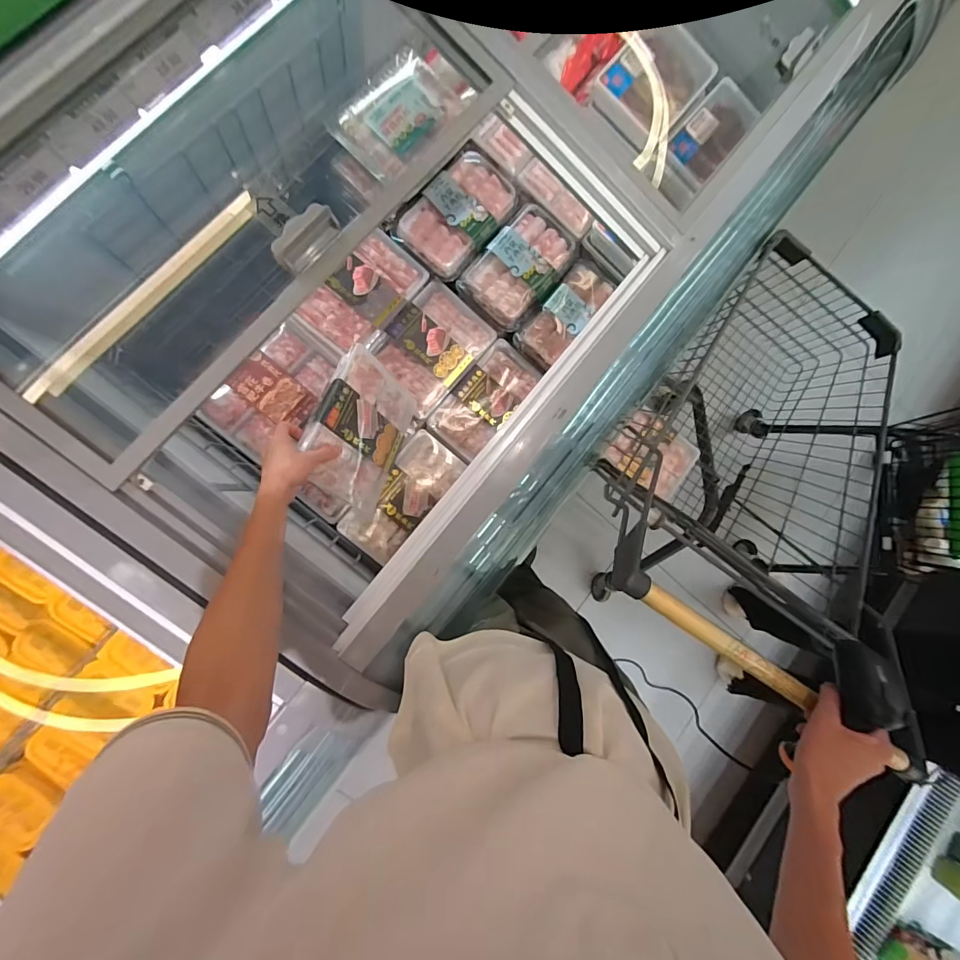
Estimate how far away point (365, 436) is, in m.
0.69
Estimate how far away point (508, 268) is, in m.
0.83
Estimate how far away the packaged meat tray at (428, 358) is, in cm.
84.0
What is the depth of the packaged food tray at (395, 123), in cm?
76.1
